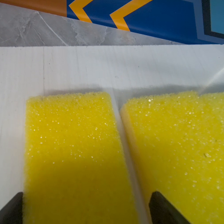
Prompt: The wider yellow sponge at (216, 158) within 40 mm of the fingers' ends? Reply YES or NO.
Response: NO.

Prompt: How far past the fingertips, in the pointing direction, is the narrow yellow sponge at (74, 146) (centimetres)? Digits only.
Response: 2.2

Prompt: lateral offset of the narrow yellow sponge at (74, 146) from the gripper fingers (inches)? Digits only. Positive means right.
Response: -0.4

